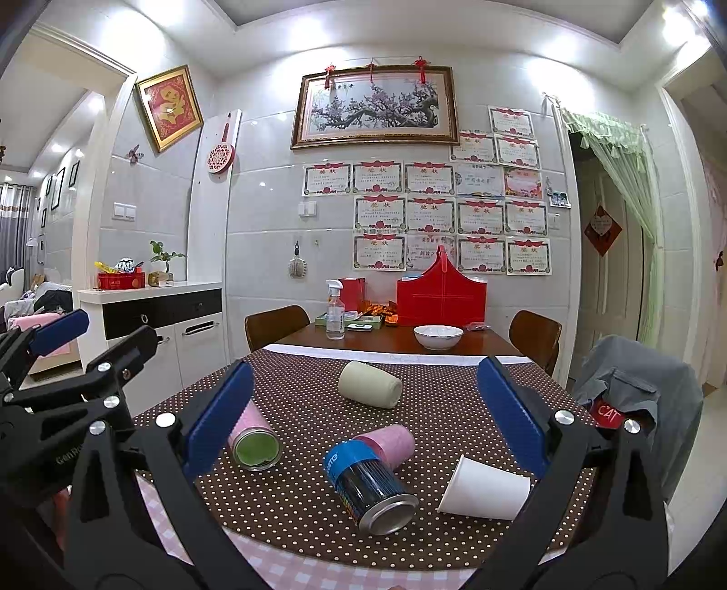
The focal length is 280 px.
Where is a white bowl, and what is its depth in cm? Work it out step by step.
Location: (439, 337)
Edges: (415, 338), (460, 338)
Size in pixels = 460 - 415 = 45 px
Physical size ≈ 14.9 cm
Distance = focal length * physical size / size in pixels = 280 * 14.9 / 45 = 92.7 cm
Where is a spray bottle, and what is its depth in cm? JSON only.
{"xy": [335, 311], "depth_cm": 102.9}
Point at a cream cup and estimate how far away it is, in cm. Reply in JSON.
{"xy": [370, 385], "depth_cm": 49.4}
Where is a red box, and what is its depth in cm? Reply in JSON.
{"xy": [441, 295], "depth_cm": 123.1}
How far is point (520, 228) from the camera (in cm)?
134.2
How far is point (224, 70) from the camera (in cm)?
153.8
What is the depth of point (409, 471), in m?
0.313
